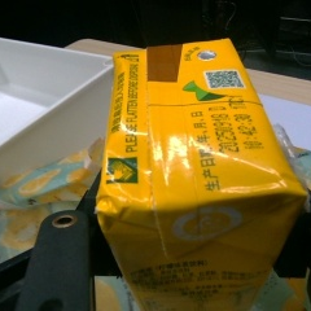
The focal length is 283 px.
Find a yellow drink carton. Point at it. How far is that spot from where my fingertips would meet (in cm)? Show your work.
Where the fingertips would meet: pixel (187, 171), depth: about 11.2 cm
Yellow drink carton: pixel (196, 188), depth: about 6.1 cm
Ahead = object depth - fingertip depth = 6.1 - 11.2 = -5.1 cm
Right of the fingertips: about -0.2 cm
Down from the fingertips: about 0.1 cm
Straight-line distance = sqrt(ahead^2 + right^2 + down^2) = sqrt((-5.1)^2 + (-0.2)^2 + 0.1^2) = 5.1 cm
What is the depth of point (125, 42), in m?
1.574
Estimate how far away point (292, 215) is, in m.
0.064
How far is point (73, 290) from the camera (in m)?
0.050
